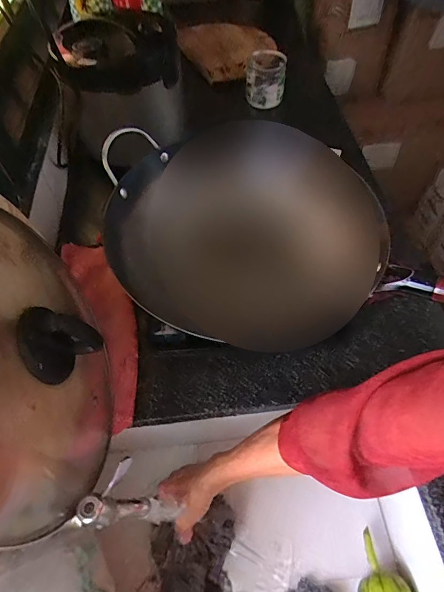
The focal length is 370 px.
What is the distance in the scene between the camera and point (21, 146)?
60.4 centimetres

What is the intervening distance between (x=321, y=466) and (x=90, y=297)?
35.0 centimetres

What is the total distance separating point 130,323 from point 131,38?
458mm

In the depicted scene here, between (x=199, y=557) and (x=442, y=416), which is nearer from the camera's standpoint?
(x=442, y=416)

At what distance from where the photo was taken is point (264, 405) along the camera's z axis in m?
0.474

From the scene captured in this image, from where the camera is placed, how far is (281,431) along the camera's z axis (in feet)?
1.286

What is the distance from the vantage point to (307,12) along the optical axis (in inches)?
52.46

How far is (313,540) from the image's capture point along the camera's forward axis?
534mm

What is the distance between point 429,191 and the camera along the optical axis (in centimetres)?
122.6

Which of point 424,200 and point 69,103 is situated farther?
point 424,200

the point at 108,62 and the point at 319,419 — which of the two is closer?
the point at 319,419

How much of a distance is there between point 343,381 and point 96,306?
34.3 centimetres

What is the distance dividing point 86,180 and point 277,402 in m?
0.515

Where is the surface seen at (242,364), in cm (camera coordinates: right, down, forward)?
(2.8, 9.2, 50.3)

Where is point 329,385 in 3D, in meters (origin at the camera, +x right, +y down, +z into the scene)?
(0.139, 0.115, 0.484)

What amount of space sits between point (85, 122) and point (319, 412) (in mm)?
592

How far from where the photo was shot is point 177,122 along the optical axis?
0.648 m

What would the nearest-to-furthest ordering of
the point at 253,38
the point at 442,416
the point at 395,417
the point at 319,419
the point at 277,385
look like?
the point at 442,416, the point at 395,417, the point at 319,419, the point at 277,385, the point at 253,38

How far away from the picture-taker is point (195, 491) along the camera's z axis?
45.6 centimetres

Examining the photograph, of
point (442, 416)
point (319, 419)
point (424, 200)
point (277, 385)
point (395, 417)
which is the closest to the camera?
point (442, 416)

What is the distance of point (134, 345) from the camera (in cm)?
51.3

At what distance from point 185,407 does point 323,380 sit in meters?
0.182

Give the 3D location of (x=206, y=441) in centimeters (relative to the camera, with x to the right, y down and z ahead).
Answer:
(-2.5, 24.2, 62.3)
